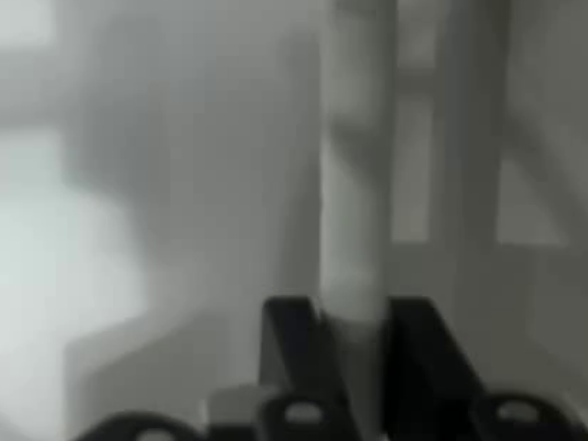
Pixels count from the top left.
Q1. Estimate the distance between the camera and the spot at pixel (159, 96). Roughly is fine. Tell me briefly.
A1. I'd estimate 187 mm.

Q2. What's the depth of the spot at pixel (382, 109) in this frame? Roughly is fine. Tell me briefly.
A2. Estimated at 157 mm.

Q3. Distance from camera: which is greater, the spot at pixel (233, 241) or the spot at pixel (336, 400)? Tell me briefly.
A3. That's the spot at pixel (233, 241).

Q4. Distance to the spot at pixel (160, 401) exceeds distance to the spot at pixel (375, 370) by how much? Roughly is fine. Tell me briefly.
A4. Approximately 41 mm.

Q5. Can you tell how far the spot at pixel (339, 342) is from the camera? Roughly is fine. Tell me briefly.
A5. I'd say 164 mm.

Q6. distance between the spot at pixel (160, 401) and the spot at pixel (382, 109)? Roughly is fine. Tell me briefly.
A6. About 82 mm, straight-line.

